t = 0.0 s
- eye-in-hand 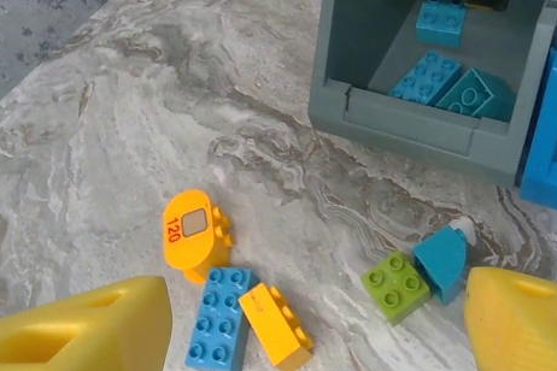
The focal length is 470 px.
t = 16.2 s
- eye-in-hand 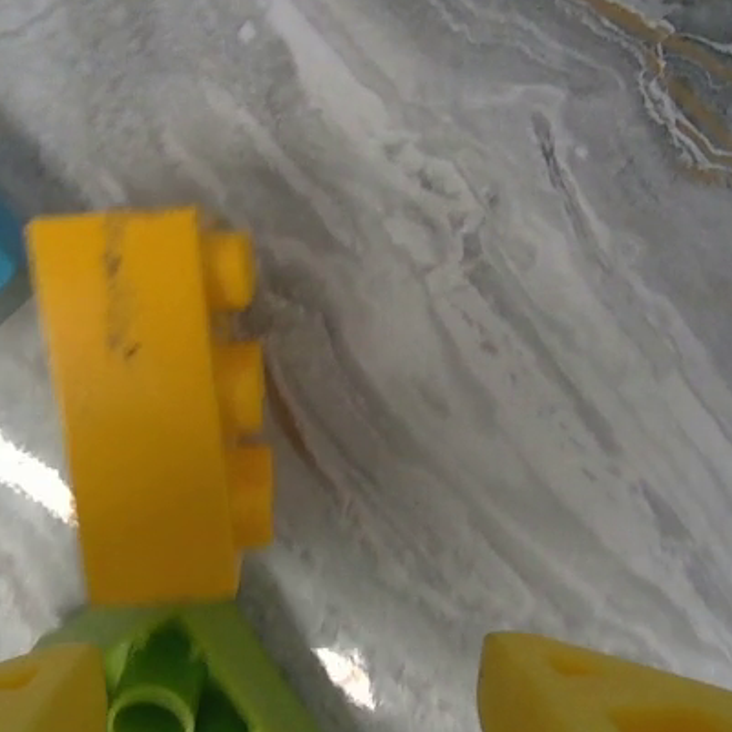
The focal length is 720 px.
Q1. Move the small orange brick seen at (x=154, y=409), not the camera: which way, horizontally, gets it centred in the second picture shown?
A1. Right.

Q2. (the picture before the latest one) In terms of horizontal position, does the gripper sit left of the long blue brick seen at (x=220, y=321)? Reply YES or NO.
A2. NO.

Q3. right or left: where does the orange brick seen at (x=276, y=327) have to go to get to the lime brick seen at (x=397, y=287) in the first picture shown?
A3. Right.

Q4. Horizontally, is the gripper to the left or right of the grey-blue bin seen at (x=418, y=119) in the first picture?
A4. Left.

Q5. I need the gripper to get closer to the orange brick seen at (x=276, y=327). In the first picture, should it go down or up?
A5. Down.

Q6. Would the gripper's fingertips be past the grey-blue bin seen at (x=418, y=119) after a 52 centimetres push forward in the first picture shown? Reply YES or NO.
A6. YES.

